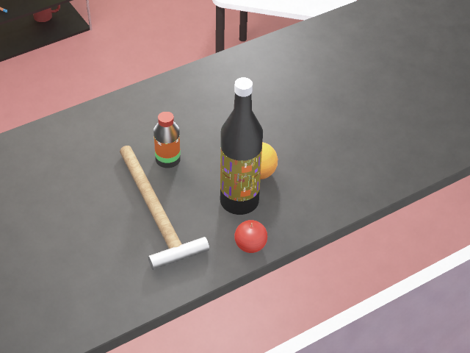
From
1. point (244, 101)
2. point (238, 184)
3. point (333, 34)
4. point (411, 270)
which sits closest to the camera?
point (244, 101)

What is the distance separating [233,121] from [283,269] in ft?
3.681

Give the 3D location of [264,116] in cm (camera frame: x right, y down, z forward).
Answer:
(6.2, -12.7, 190.0)

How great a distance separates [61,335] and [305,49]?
0.898 metres

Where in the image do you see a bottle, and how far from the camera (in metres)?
(167, 141), 1.738 metres

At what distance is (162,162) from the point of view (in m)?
1.784

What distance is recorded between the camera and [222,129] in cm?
159.8

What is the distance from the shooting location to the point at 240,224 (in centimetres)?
163.7

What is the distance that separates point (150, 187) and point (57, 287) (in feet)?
0.888

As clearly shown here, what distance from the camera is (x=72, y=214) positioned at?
1707 millimetres

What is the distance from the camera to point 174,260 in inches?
63.73

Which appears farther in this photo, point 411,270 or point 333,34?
point 411,270

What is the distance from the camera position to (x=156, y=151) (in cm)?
177.1

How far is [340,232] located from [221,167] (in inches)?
10.27

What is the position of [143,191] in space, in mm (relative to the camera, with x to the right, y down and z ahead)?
(-176, 29, 1720)

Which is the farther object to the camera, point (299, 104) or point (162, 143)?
point (299, 104)

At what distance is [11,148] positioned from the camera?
71.69 inches

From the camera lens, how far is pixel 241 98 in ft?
5.001
